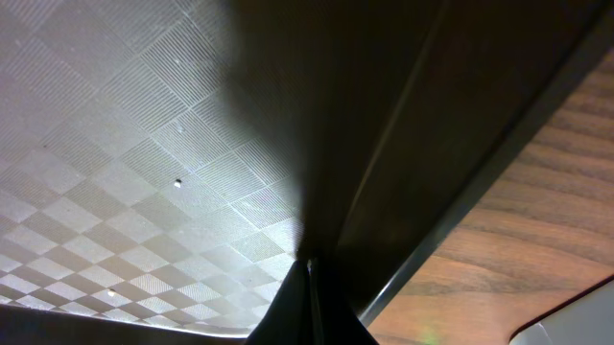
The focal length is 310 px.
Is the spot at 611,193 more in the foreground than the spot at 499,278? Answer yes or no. yes
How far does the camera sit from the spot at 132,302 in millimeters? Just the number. 128
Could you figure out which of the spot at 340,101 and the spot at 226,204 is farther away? spot at 226,204
